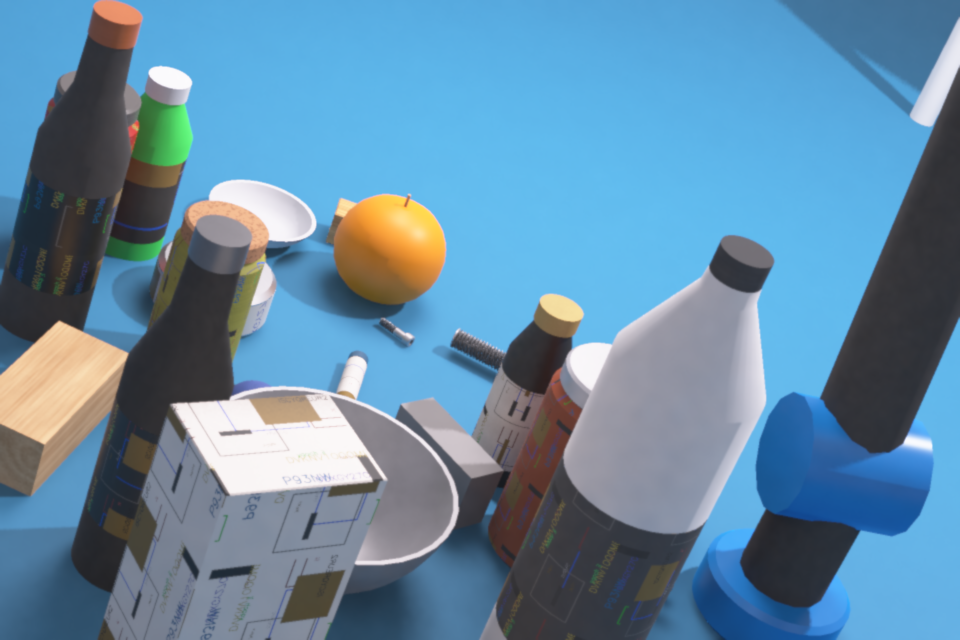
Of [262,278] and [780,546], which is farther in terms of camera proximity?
[262,278]

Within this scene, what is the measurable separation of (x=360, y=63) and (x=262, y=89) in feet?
0.47

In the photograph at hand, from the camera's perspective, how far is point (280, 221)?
1.47 meters

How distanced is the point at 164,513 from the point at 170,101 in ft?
1.45

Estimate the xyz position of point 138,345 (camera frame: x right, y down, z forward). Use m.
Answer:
(-0.183, 0.014, 1.013)

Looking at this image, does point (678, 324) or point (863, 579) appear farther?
point (863, 579)

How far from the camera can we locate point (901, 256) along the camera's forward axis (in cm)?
112.1

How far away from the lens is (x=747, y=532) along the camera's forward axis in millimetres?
1269

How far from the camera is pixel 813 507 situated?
1161 millimetres

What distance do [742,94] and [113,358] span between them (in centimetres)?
101.4

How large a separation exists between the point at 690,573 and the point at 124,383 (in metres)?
0.44

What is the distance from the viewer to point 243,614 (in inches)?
37.39

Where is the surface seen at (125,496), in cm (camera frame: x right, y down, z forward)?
(-19.4, 9.7, 103.5)

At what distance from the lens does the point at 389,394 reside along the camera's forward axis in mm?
1327

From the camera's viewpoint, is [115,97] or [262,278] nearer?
[115,97]

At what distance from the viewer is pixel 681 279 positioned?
161.9cm

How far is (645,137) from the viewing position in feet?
6.04
